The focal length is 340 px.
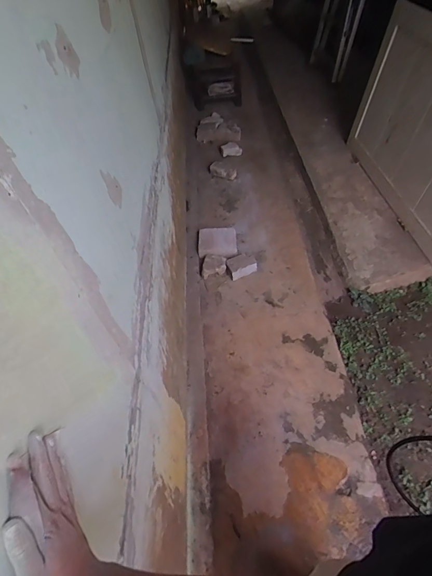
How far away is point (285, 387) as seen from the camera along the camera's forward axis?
1.496m

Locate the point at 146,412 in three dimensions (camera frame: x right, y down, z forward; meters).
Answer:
(-0.171, 0.305, 0.825)

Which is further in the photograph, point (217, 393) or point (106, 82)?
point (217, 393)

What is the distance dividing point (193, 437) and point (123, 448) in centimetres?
81.7

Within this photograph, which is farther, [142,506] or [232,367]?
[232,367]

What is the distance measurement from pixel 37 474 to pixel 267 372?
127.9 cm

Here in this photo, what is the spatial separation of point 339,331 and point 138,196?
120.4 centimetres

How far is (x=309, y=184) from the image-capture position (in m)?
2.423

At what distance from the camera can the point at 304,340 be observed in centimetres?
165.0

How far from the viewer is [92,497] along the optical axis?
0.514 metres

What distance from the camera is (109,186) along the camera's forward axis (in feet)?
2.431

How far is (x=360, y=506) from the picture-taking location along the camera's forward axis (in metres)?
1.217

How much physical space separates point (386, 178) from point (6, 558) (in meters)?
2.553

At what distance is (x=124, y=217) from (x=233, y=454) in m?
1.047

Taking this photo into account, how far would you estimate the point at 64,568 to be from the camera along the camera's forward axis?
0.341 meters

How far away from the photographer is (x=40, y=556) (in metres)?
0.334

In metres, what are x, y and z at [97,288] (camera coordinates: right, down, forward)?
(-0.214, 0.001, 0.609)

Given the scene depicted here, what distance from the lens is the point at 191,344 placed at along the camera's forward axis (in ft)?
5.447

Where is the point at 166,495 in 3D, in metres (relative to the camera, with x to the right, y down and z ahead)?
(-0.145, 0.605, 0.980)

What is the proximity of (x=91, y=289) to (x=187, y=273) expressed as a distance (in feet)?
4.451

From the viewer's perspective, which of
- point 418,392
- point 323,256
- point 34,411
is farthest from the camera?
point 323,256

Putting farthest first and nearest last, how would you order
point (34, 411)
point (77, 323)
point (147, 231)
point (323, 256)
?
point (323, 256) > point (147, 231) > point (77, 323) > point (34, 411)

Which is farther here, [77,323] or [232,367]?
[232,367]
